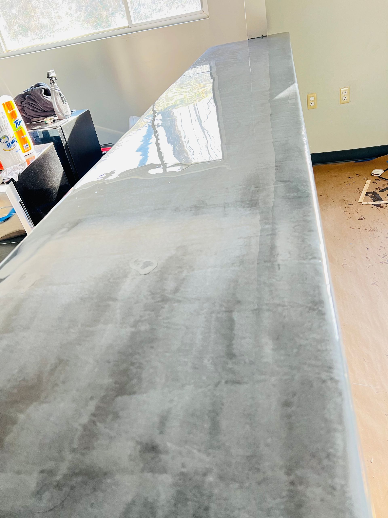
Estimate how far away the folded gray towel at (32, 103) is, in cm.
266.6
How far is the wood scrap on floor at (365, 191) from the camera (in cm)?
248.1
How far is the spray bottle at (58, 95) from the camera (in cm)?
261.9
